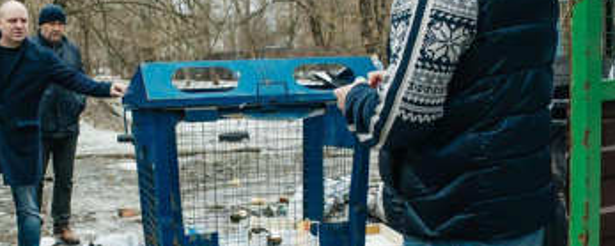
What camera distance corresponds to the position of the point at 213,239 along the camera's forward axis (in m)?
3.84

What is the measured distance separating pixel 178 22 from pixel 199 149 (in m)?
7.78

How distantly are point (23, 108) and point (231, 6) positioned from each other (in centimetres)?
2035

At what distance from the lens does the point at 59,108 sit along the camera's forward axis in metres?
5.71

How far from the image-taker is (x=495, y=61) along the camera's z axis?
1.89 metres

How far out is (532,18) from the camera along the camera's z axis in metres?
1.95

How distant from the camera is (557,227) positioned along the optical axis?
4.21 metres

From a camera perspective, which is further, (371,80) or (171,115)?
(171,115)

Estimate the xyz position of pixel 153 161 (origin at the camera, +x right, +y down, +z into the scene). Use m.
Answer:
(-0.73, 0.18, 3.73)

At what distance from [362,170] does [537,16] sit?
208 centimetres

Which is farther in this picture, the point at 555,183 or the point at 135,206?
the point at 135,206

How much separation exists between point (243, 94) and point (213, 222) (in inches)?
27.3

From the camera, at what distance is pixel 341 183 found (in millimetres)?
4118

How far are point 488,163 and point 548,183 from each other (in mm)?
279

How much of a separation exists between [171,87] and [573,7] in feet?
6.02

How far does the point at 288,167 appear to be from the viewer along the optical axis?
426 cm

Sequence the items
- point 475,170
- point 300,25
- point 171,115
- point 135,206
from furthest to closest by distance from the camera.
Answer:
point 300,25
point 135,206
point 171,115
point 475,170

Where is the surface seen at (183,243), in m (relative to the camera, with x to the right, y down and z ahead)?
(-0.59, 0.57, 3.80)

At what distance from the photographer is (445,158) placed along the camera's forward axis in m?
1.92

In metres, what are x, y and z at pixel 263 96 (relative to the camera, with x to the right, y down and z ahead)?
(-0.21, -0.12, 3.71)

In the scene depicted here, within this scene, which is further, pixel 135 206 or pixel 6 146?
pixel 135 206

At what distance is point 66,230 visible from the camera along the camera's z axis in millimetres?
5870

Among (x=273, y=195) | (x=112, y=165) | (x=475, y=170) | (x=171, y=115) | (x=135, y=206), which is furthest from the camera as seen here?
(x=112, y=165)
